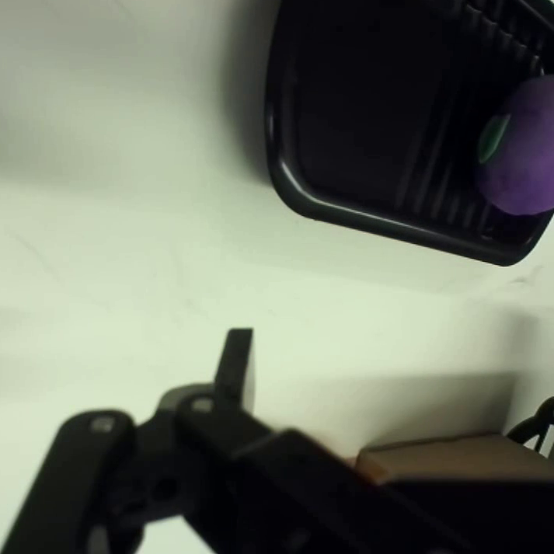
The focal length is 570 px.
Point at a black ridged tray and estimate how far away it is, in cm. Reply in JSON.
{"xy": [356, 204], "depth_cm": 28.1}
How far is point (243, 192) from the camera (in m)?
0.27
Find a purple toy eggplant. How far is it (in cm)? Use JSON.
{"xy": [537, 145], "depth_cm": 32.2}
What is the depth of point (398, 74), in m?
0.31
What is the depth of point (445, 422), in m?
0.44
